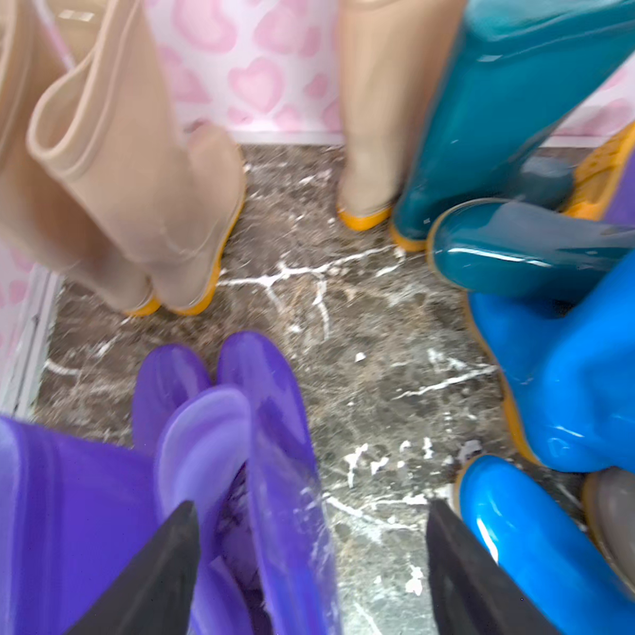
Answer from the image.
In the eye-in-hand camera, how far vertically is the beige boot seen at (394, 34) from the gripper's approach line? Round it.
14 centimetres up
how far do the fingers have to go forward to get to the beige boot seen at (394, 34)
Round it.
about 24 centimetres
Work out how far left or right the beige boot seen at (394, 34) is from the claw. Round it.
6 centimetres to the right
